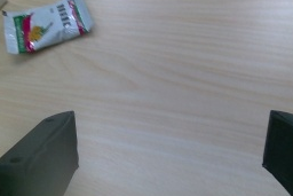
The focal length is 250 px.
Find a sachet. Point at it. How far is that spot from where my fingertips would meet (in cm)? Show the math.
Where the fingertips would meet: pixel (169, 123), depth: about 11.2 cm
Sachet: pixel (45, 23), depth: about 23.8 cm
Forward = object depth - fingertip depth = 23.8 - 11.2 = 12.6 cm
Right of the fingertips: about -10.9 cm
Down from the fingertips: about -8.8 cm
Straight-line distance = sqrt(forward^2 + right^2 + down^2) = sqrt(12.6^2 + (-10.9)^2 + (-8.8)^2) = 18.8 cm
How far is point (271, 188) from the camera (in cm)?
15.1
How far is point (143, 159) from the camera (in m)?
0.167
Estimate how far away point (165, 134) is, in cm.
17.5
